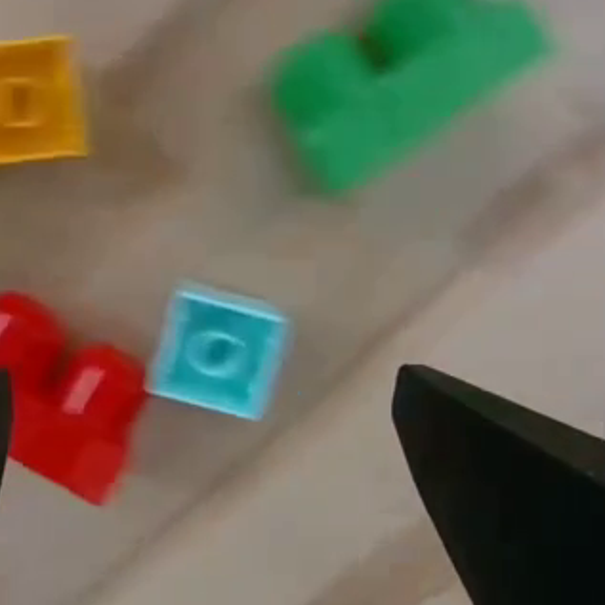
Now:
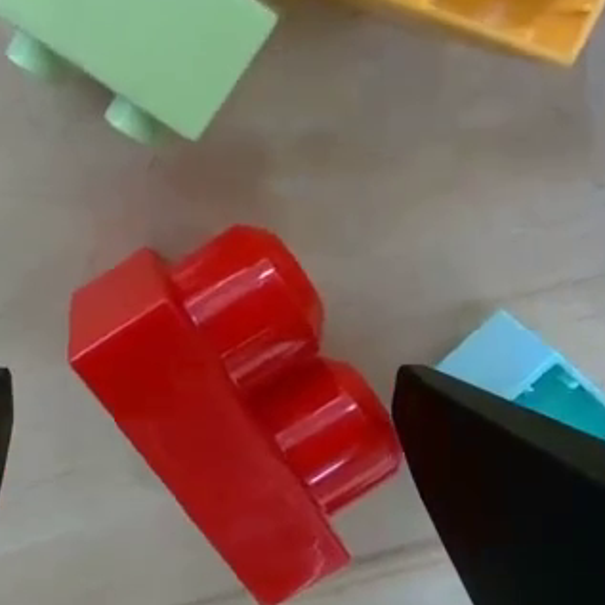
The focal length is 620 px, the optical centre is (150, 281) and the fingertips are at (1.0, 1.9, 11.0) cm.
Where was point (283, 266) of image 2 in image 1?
[17, 309]
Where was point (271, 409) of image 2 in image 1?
[54, 392]
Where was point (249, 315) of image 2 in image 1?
[7, 345]
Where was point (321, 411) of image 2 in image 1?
[82, 382]
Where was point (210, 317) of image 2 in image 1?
out of view
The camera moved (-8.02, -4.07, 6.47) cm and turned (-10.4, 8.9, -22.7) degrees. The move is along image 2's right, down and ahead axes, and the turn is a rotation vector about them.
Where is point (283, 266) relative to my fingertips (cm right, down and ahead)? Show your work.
Match in image 1: (17, 309)
Lens distortion: small
Without the rotation = (17, 309) rotated by (10.4, -8.9, 22.7) degrees = (-67, 120)
Parallax in x = -67 − 283 = -350 px
Pixels from centre = -67 − 150 = -217 px
Depth = (focal length × move right − pixels from centre × move ahead) ÷ parallax = (620 × (-8.02) − (-217) × 6.47) ÷ (-350) = (-4972.4 − (-1403.99)) ÷ (-350) = -3568.41 ÷ (-350) = 10.2 cm
Right of the camera = (x − centre x) × depth ÷ focal length = (283 − 150) × 10.2 ÷ 620 = 2.2 cm
Down from the camera = (y − centre y) × depth ÷ focal length = (266 − 281) × 10.2 ÷ 620 = -0.2 cm
From the fingertips = (right, down, depth) − fingertips = (2.2, -0.2, 10.2) − (1.0, 1.9, 11.0) = (1.2, -2.1, -0.8) cm
Is that point where the fingertips would close? no
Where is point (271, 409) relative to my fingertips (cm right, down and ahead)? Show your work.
Match in image 1: (54, 392)
Lens distortion: small
Without the rotation = (54, 392) rotated by (10.4, -8.9, 22.7) degrees = (-59, 217)
Parallax in x = -59 − 271 = -330 px
Pixels from centre = -59 − 150 = -209 px
Depth = (focal length × move right − pixels from centre × move ahead) ÷ parallax = (620 × (-8.02) − (-209) × 6.47) ÷ (-330) = (-4972.4 − (-1352.23)) ÷ (-330) = -3620.17 ÷ (-330) = 11.0 cm
Right of the camera = (x − centre x) × depth ÷ focal length = (271 − 150) × 11.0 ÷ 620 = 2.1 cm
Down from the camera = (y − centre y) × depth ÷ focal length = (409 − 281) × 11.0 ÷ 620 = 2.3 cm
From the fingertips = (right, down, depth) − fingertips = (2.1, 2.3, 11.0) − (1.0, 1.9, 11.0) = (1.1, 0.4, 0.0) cm
Is that point where the fingertips would close? yes
